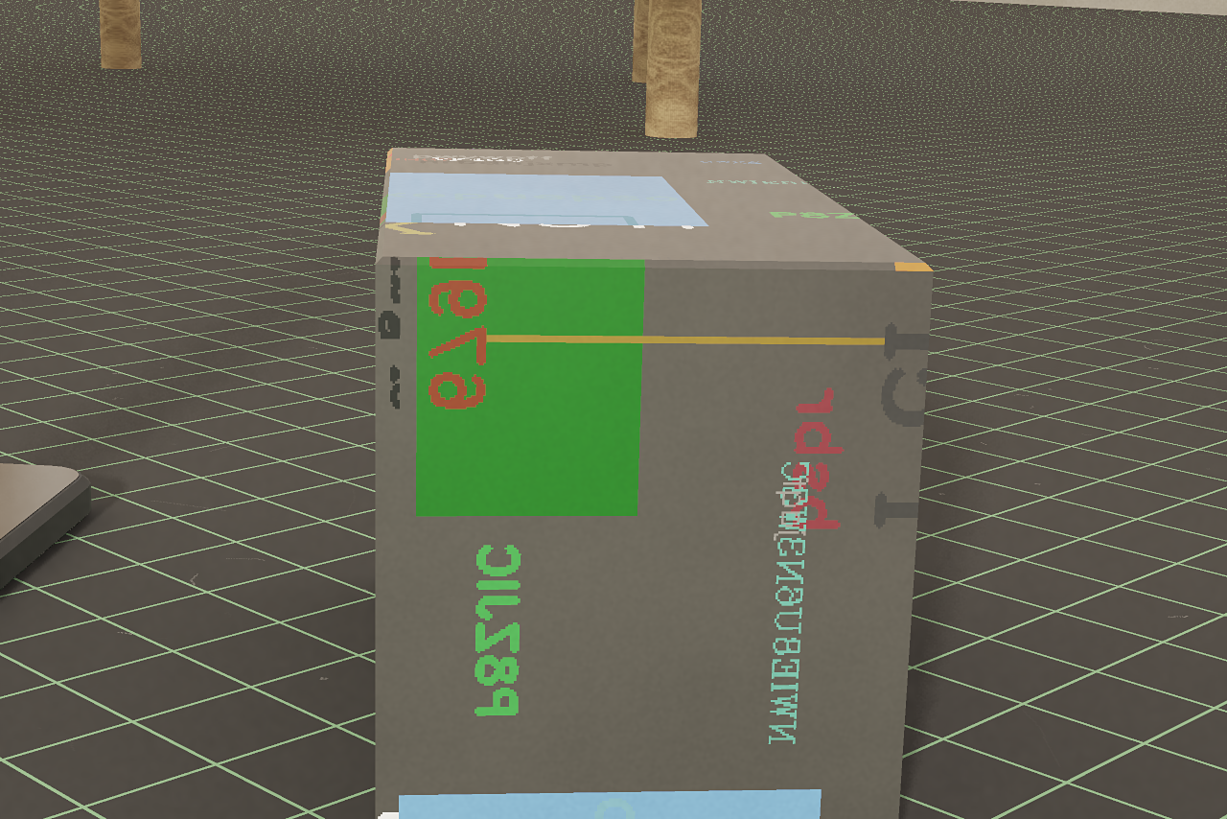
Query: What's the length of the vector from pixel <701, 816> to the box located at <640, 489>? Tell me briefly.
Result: From pixel <701, 816> to the box located at <640, 489> it is 4.2 centimetres.
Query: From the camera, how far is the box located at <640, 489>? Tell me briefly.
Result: The box located at <640, 489> is at a depth of 23.7 centimetres.
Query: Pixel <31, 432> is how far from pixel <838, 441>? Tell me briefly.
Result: distance from pixel <838, 441> to pixel <31, 432> is roughly 25.6 centimetres
